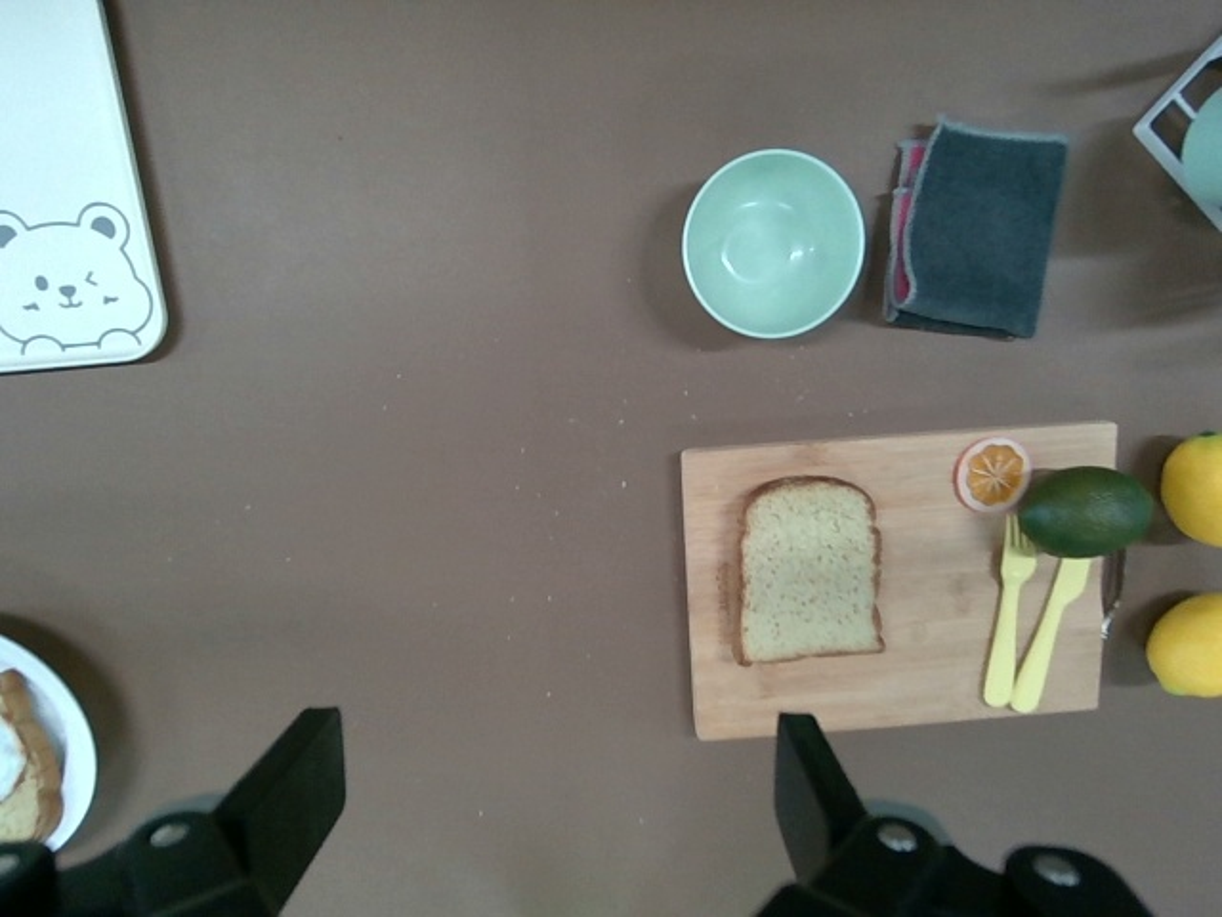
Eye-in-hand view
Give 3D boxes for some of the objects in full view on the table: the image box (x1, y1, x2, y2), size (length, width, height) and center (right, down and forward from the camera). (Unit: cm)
dark green cloth: [886, 120, 1067, 338]; [14.1, 10.7, 3.5]; [26.0, -16.0, 51.8] cm
mint green bowl: [682, 149, 865, 338]; [11.8, 11.5, 5.0]; [10.9, -14.6, 51.2] cm

